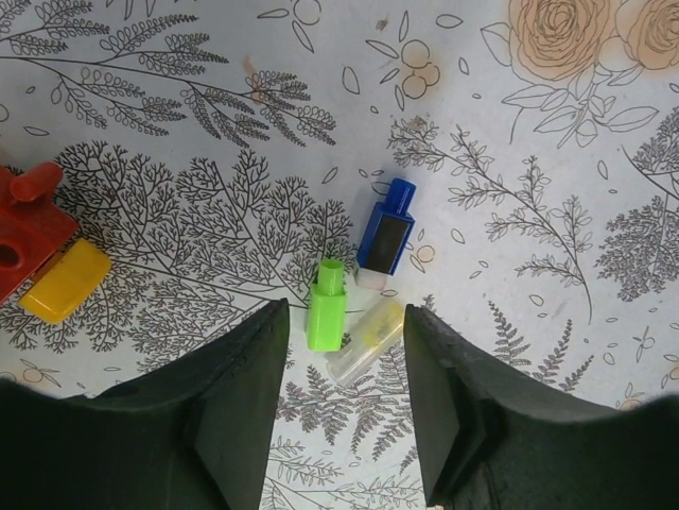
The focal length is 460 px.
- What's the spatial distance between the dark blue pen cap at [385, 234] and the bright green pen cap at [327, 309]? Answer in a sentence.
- I'd say 3.6 cm.
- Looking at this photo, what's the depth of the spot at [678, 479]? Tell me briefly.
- About 3.1 cm.
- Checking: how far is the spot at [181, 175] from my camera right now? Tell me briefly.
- 15.3 cm or so.
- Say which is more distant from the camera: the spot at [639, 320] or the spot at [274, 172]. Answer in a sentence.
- I think the spot at [639, 320].
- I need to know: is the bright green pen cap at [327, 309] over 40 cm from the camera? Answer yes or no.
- no
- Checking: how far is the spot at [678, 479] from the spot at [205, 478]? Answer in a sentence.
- The distance is about 6.4 cm.
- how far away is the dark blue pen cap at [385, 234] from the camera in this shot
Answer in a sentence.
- The depth is 15.9 cm.
